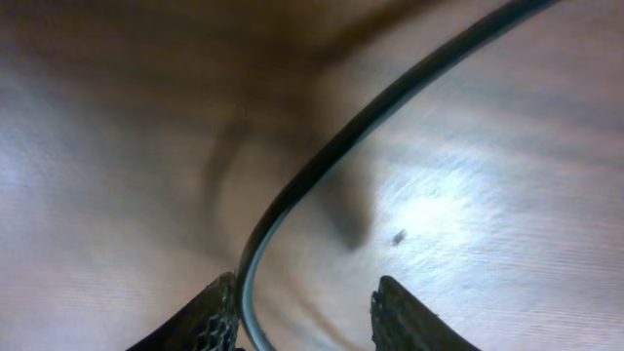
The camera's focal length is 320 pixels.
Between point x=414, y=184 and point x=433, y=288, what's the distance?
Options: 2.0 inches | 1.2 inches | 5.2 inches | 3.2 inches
2.0 inches
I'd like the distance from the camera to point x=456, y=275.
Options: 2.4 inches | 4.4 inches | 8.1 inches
4.4 inches
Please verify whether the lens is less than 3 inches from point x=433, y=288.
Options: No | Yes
No
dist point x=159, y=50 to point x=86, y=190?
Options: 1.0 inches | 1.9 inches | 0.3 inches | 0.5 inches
1.9 inches
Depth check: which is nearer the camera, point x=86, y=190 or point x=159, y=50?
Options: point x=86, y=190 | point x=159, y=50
point x=159, y=50
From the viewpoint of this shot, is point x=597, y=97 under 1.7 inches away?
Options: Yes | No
No
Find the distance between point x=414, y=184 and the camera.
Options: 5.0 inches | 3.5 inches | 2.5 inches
3.5 inches
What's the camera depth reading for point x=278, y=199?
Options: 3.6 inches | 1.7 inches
3.6 inches
